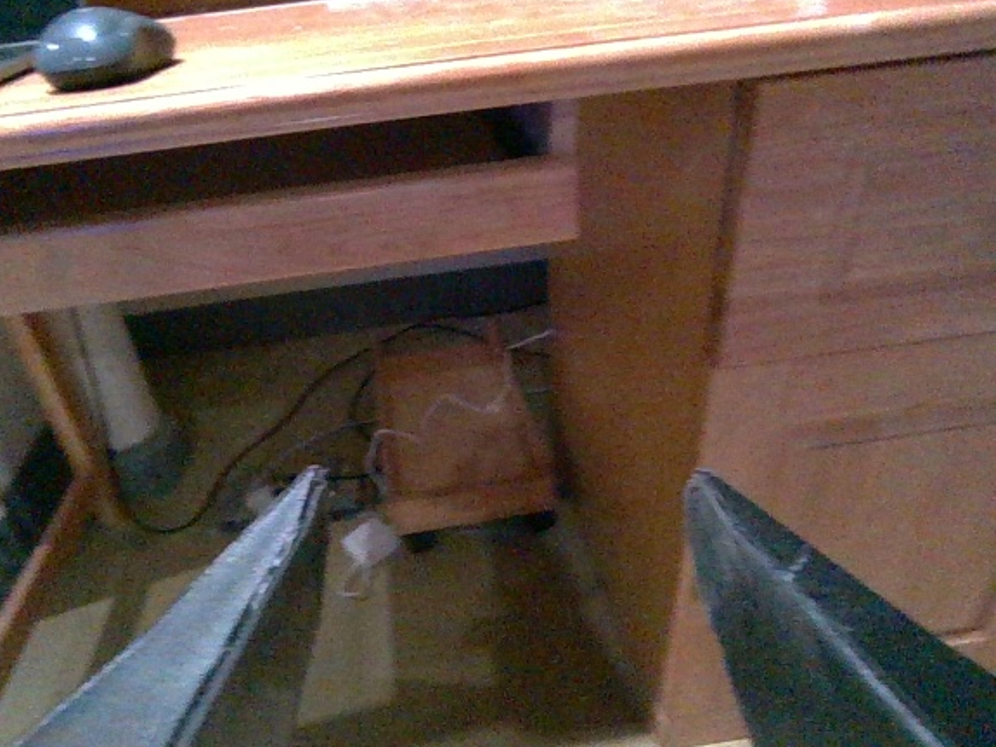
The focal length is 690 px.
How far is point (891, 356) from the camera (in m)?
0.492
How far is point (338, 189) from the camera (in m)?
0.371
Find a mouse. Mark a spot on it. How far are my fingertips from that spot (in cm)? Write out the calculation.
Where the fingertips would meet: pixel (496, 494), depth ≈ 10.0 cm
Mouse: pixel (92, 45), depth ≈ 38.6 cm
Ahead = object depth − fingertip depth = 38.6 − 10.0 = 28.6 cm
Right of the fingertips ≈ -20.5 cm
Down from the fingertips ≈ -18.8 cm
Total distance = √(ahead² + right² + down²) = √(28.6² + (-20.5)² + (-18.8)²) = 39.9 cm
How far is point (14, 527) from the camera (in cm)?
106.6
